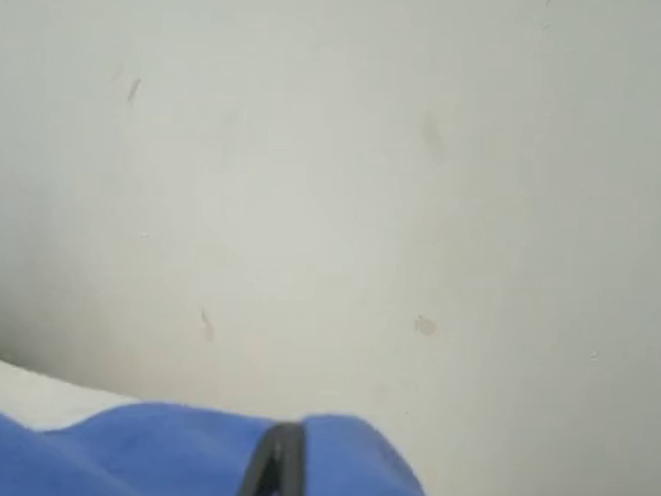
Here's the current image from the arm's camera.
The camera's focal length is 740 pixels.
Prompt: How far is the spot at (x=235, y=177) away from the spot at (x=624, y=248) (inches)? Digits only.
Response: 6.2

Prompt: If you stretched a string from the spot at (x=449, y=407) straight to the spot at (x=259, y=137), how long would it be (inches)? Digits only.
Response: 5.8

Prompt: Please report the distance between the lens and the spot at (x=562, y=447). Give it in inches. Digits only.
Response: 12.6

